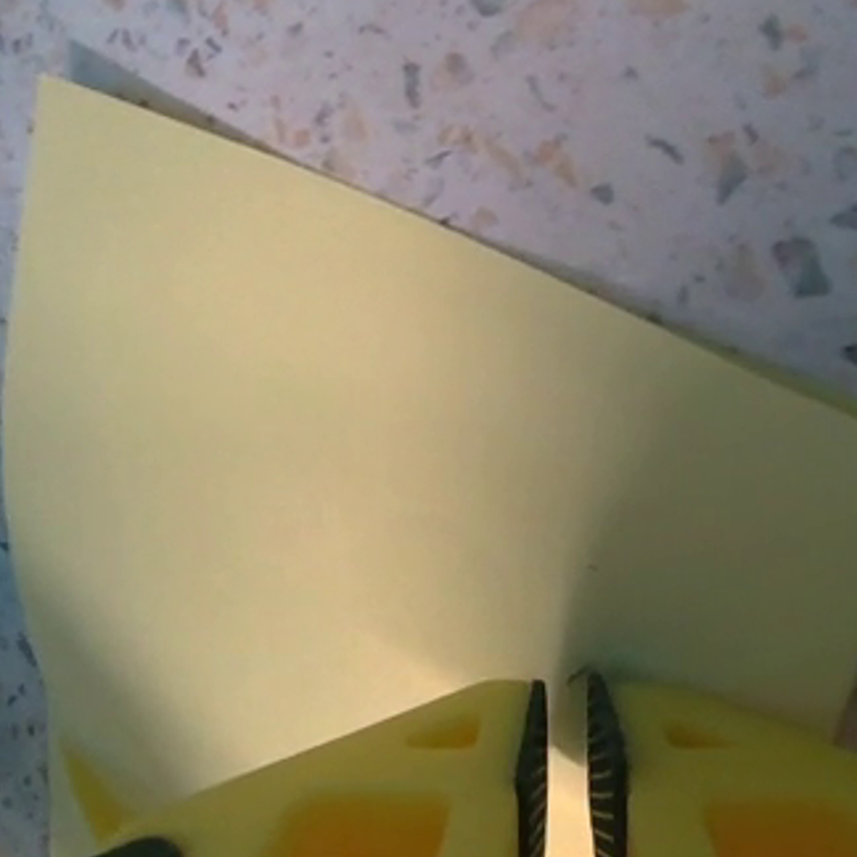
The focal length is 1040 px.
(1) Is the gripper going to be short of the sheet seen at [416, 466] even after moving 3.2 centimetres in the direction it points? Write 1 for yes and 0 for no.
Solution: 0
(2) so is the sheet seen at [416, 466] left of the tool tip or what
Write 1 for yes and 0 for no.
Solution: 1
